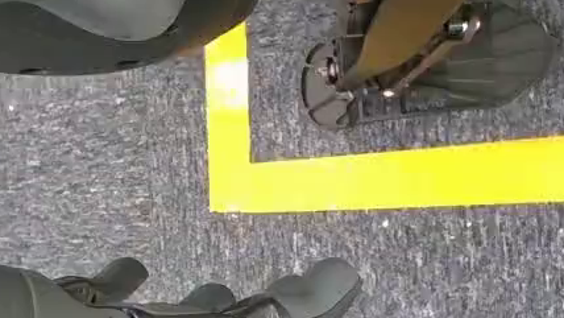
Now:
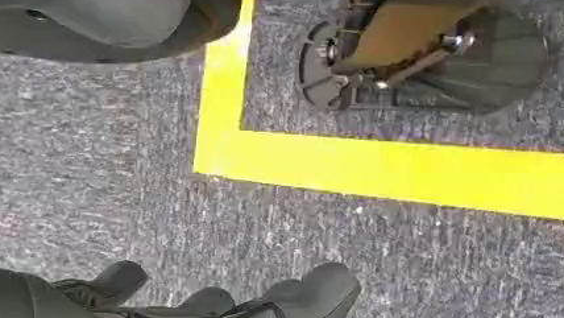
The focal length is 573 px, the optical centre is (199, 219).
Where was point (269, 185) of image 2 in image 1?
[289, 213]
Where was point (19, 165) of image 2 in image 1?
[35, 233]
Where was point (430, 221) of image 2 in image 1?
[460, 223]
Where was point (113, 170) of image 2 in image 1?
[130, 223]
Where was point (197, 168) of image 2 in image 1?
[213, 208]
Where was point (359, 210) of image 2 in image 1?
[385, 224]
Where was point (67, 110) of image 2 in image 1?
[76, 171]
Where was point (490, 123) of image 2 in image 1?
[504, 115]
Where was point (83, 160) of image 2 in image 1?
[98, 217]
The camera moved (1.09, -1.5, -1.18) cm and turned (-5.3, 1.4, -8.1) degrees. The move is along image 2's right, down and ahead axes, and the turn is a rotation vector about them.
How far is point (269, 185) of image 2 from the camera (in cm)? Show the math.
Match in image 1: (289, 213)
Lens distortion: small
Corrected for the turn = (289, 213) rotated by (5.3, -1.4, 8.1) degrees = (279, 172)
Disparity in y = 172 − 185 = -13 px
Pixels from centre = 172 − 219 = -47 px
Depth = (focal length × move down − pixels from centre × move ahead) / disparity = (573 × (-1.5) − (-47) × (-1.18)) / (-13) = (-859.5 − 55.46) / (-13) = -914.96 / (-13) = 70.4 cm
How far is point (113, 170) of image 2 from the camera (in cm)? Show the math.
Match in image 1: (130, 223)
Lens distortion: small
Corrected for the turn = (130, 223) rotated by (5.3, -1.4, 8.1) degrees = (119, 159)
Disparity in y = 159 − 170 = -11 px
Pixels from centre = 159 − 219 = -60 px
Depth = (focal length × move down − pixels from centre × move ahead) / disparity = (573 × (-1.5) − (-60) × (-1.18)) / (-11) = (-859.5 − 70.8) / (-11) = -930.3 / (-11) = 84.6 cm
